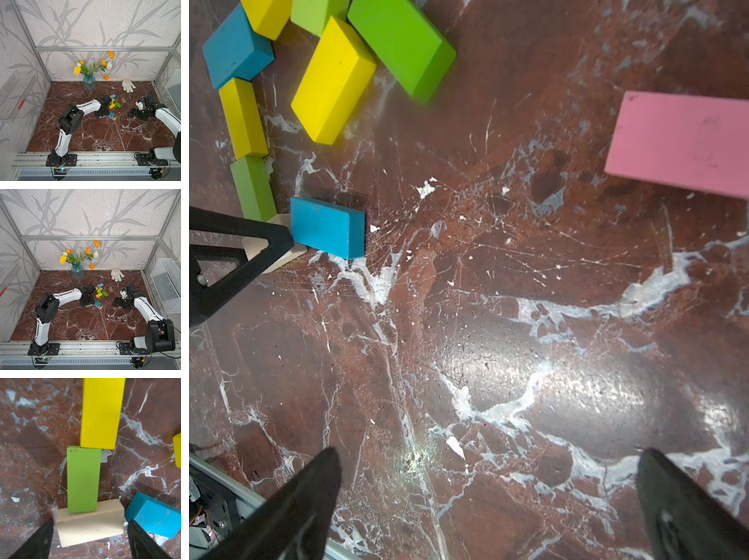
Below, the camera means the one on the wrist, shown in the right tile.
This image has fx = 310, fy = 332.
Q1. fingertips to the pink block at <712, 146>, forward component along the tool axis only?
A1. 6.1 cm.

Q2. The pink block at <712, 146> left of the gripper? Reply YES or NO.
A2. NO.

